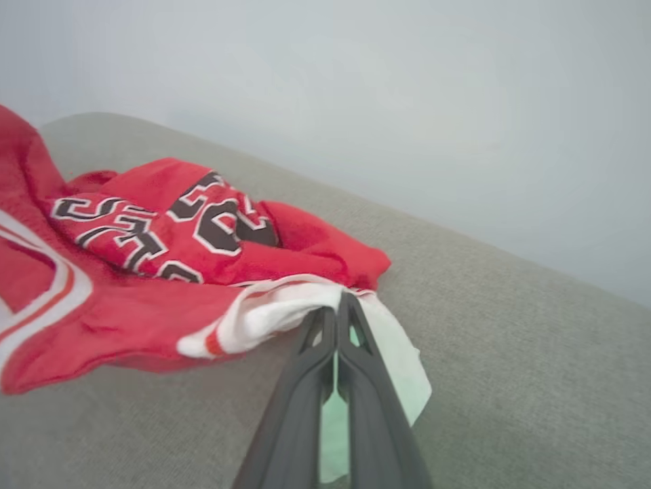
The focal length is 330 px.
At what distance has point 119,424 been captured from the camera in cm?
20.2

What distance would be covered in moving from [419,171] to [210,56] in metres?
0.381

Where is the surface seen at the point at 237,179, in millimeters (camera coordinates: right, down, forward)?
(-96, -70, 365)

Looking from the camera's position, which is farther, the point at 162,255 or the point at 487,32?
the point at 487,32

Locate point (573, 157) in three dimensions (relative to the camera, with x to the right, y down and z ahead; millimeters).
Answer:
(288, -101, 379)

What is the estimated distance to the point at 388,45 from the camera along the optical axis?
1.314ft

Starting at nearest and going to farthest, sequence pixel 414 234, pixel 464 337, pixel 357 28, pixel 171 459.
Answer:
pixel 171 459, pixel 464 337, pixel 414 234, pixel 357 28

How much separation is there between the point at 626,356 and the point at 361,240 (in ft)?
0.714

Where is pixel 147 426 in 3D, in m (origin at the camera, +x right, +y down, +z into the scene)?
(-0.107, 0.109, 0.201)

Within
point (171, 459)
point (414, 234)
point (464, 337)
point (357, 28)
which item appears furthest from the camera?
point (357, 28)

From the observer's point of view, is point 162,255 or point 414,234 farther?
point 414,234

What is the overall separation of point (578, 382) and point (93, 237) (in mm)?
337

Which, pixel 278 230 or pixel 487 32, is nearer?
pixel 278 230

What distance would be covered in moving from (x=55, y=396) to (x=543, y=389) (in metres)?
0.318

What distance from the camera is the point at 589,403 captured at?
211mm

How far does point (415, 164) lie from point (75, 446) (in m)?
0.466

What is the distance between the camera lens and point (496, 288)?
0.272 m

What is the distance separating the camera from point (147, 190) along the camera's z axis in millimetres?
263

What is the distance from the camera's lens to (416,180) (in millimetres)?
500

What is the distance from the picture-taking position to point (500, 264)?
0.292m

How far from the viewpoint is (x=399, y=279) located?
274 millimetres

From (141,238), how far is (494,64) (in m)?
0.388

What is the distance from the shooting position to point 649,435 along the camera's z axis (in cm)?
19.8
